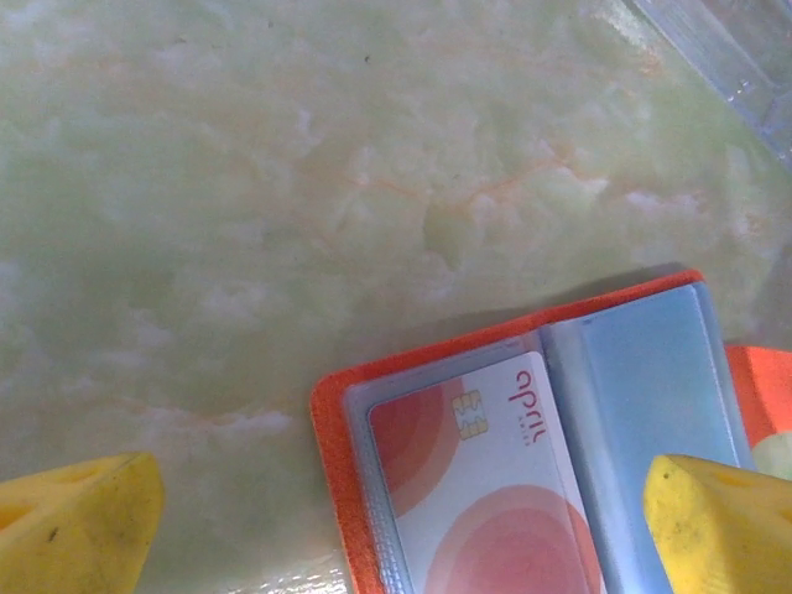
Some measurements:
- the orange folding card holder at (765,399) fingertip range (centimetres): 16.3
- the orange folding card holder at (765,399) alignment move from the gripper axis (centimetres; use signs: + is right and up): (13.7, -5.0)
